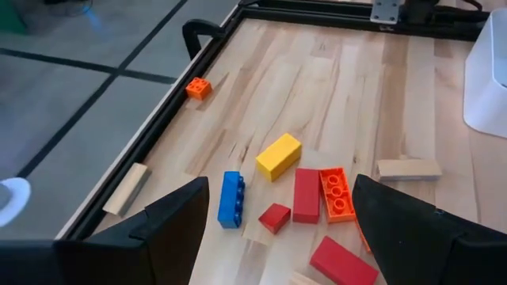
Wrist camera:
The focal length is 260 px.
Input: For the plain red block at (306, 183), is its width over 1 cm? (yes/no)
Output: yes
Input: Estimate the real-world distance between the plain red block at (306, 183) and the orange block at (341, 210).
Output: Close to 5.1 cm.
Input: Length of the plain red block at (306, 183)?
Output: Around 6.4 cm, longest side.
